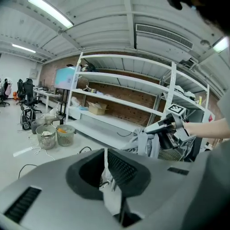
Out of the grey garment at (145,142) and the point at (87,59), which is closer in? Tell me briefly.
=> The grey garment at (145,142), I think.
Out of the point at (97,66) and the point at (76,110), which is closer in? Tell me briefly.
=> The point at (76,110), I think.
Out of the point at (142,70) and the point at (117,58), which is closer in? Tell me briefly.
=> The point at (117,58), I think.
